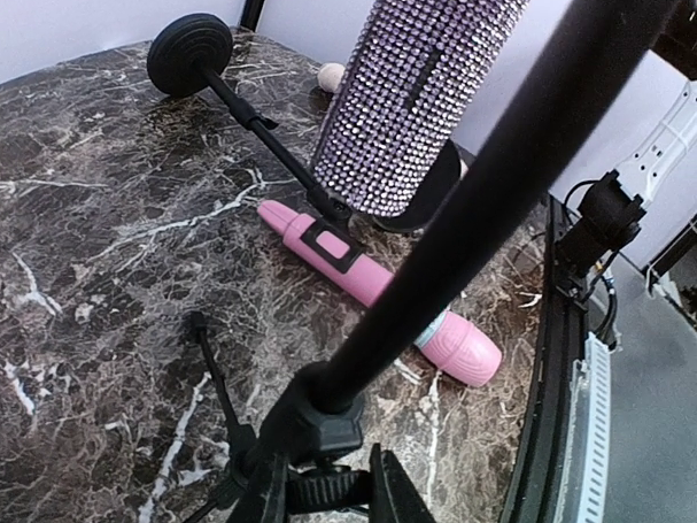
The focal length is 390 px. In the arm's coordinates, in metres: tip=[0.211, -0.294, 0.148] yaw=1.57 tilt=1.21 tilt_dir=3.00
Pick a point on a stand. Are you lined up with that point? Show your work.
Stand: at (594, 52)
Spot straight below the gripper: (329, 469)
Error right in the image: about -0.005 m (as if seen from straight overhead; perspective puts the point's pixel right of the landing spot)
Error up in the image: about 0.015 m
Image right, in the arm's axes = (cos(yaw), sin(yaw)) = (cos(1.57), sin(1.57)) = (0.001, 1.000)
Image up, in the arm's axes = (-sin(yaw), cos(yaw)) = (-1.000, 0.001)
Move = error right * image right + error up * image up = -0.005 * (0.001, 1.000) + 0.015 * (-1.000, 0.001) = (-0.015, -0.005) m
Goal = tip + move = (0.211, -0.294) + (-0.015, -0.005) = (0.196, -0.299) m
Distance to move = sqrt((-0.015)^2 + (-0.005)^2) = 0.016 m
Lined up (within 0.02 m)? 0.016 < 0.02, so yes
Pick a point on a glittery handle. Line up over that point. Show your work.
Glittery handle: at (430, 43)
Spot straight below the gripper: (329, 469)
Error right in the image: about -0.005 m (as if seen from straight overhead; perspective puts the point's pixel right of the landing spot)
Error up in the image: about 0.067 m
Image right, in the arm's axes = (cos(yaw), sin(yaw)) = (cos(1.57), sin(1.57)) = (0.001, 1.000)
Image up, in the arm's axes = (-sin(yaw), cos(yaw)) = (-1.000, 0.001)
Move = error right * image right + error up * image up = -0.005 * (0.001, 1.000) + 0.067 * (-1.000, 0.001) = (-0.067, -0.005) m
Goal = tip + move = (0.211, -0.294) + (-0.067, -0.005) = (0.144, -0.299) m
Distance to move = sqrt((-0.067)^2 + (-0.005)^2) = 0.067 m
Already lined up (within 0.02 m)? 0.067 >= 0.02, so no
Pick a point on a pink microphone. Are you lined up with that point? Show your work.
Pink microphone: at (452, 344)
Spot straight below the gripper: (329, 469)
Error right in the image: about 0.139 m
Error up in the image: about 0.122 m
Image right, in the arm's axes = (cos(yaw), sin(yaw)) = (cos(1.57), sin(1.57)) = (0.001, 1.000)
Image up, in the arm's axes = (-sin(yaw), cos(yaw)) = (-1.000, 0.001)
Move = error right * image right + error up * image up = 0.139 * (0.001, 1.000) + 0.122 * (-1.000, 0.001) = (-0.122, 0.139) m
Goal = tip + move = (0.211, -0.294) + (-0.122, 0.139) = (0.089, -0.155) m
Distance to move = sqrt((-0.122)^2 + 0.139^2) = 0.185 m
Lined up (within 0.02 m)? 0.185 >= 0.02, so no
